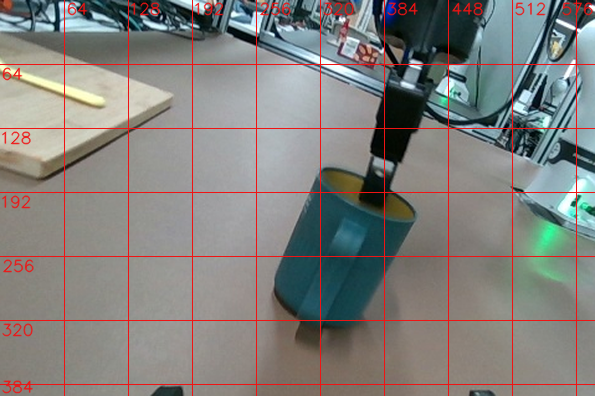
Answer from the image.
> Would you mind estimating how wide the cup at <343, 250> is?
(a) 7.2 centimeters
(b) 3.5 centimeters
(a) 7.2 centimeters
